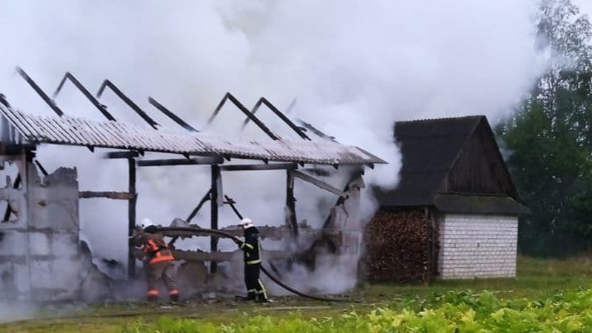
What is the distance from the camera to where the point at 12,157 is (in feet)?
55.9

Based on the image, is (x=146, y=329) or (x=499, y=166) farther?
(x=499, y=166)

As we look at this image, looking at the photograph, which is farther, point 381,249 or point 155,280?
point 381,249

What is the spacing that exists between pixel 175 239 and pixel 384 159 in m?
7.76

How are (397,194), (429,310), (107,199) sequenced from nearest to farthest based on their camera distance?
(429,310), (107,199), (397,194)

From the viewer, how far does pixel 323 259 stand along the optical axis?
2230cm

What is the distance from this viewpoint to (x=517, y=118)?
146ft

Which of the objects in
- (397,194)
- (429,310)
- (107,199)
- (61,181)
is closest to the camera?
(429,310)

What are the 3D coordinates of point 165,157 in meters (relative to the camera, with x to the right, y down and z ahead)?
(-3.15, -0.21, 23.23)

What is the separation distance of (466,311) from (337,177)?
13.9 meters

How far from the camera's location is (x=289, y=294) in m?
21.0

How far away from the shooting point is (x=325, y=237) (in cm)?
2250

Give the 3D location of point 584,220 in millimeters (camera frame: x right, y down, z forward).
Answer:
(12952, 2447, 43188)

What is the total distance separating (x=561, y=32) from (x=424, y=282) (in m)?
25.7

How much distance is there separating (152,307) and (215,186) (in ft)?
13.4

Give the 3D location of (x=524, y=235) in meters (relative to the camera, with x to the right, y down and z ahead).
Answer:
(10.80, 3.27, 45.34)

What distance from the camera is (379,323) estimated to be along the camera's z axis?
8.74 meters

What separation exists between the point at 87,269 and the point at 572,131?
3304 centimetres

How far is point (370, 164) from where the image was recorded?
23109 mm

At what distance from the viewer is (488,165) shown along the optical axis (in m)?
30.0

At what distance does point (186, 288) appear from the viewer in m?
19.4

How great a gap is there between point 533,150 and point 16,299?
3246 centimetres
